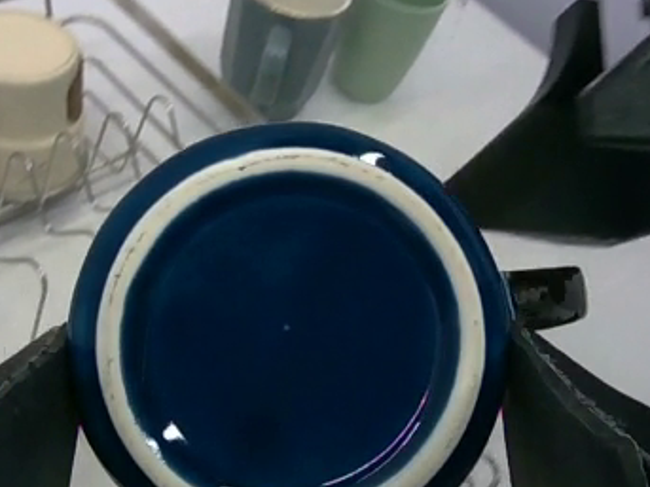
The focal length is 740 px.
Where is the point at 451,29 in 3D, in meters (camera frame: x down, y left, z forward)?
(-0.211, -0.125, 0.732)

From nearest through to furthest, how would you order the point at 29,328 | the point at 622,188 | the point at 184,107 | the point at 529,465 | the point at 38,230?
the point at 529,465 < the point at 622,188 < the point at 29,328 < the point at 38,230 < the point at 184,107

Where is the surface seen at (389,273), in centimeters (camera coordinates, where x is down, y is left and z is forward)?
(0.6, -1.2, 13.4)

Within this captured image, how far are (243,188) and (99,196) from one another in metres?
0.38

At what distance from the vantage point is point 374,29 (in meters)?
0.56

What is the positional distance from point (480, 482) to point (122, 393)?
354 millimetres

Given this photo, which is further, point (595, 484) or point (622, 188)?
point (622, 188)

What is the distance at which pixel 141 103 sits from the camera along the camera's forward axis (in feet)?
1.81

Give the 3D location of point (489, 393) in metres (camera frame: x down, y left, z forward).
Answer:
(0.027, -0.030, 0.133)

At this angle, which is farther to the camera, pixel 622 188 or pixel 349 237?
pixel 622 188

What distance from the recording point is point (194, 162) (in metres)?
0.13

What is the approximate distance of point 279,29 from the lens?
487mm

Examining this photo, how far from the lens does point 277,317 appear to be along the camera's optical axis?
132 mm

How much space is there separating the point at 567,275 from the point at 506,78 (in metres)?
0.56

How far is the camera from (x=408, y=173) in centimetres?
13.5

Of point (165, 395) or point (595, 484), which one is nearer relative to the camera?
point (595, 484)

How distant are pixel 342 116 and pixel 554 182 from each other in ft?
1.16

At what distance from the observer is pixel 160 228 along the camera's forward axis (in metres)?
0.13

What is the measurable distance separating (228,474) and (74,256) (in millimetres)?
356

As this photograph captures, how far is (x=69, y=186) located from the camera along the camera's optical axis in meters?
0.46

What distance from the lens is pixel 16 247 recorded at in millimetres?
450

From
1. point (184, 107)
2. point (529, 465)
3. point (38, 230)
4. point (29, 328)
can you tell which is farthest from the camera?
point (184, 107)
